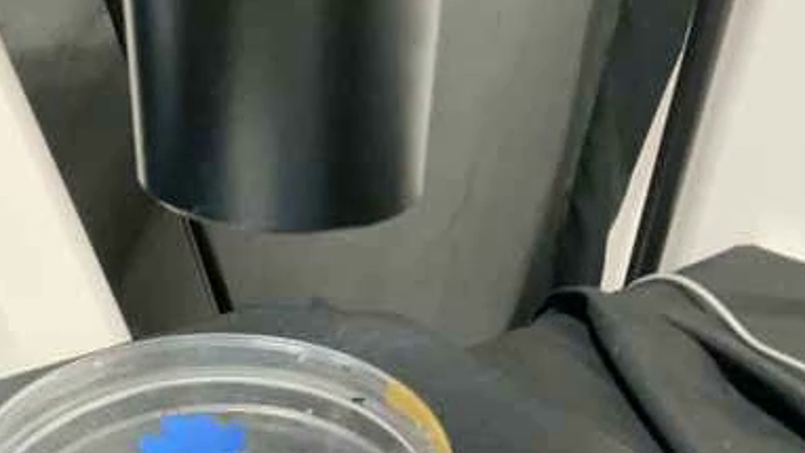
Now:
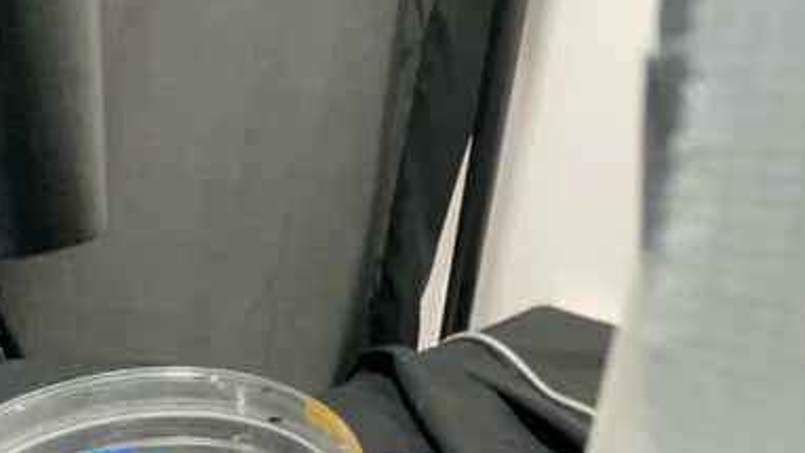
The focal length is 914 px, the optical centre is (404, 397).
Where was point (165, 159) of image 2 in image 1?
hidden
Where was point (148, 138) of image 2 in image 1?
hidden
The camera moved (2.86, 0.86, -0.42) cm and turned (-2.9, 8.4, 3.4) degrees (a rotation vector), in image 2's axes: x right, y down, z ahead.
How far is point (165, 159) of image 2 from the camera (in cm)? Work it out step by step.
Match in image 1: hidden, so can't triangulate
Estimated depth ≈ 83.9 cm
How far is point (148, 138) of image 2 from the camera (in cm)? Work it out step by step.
Match in image 1: hidden, so can't triangulate
Estimated depth ≈ 82.3 cm
